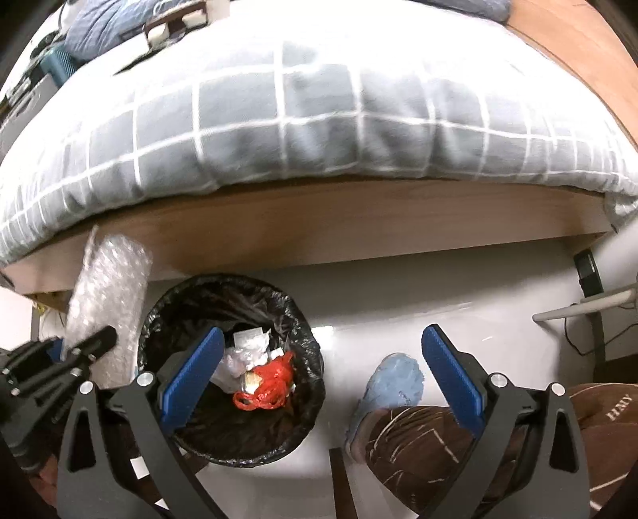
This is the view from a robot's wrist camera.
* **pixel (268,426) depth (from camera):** 32.6 cm.
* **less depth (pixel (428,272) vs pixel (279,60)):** Pixel (279,60).
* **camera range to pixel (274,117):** 11.8 cm.
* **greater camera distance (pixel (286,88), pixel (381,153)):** Pixel (381,153).
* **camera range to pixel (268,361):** 48.8 cm.
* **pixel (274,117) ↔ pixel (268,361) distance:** 48.3 cm.
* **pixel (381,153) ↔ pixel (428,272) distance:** 53.0 cm.
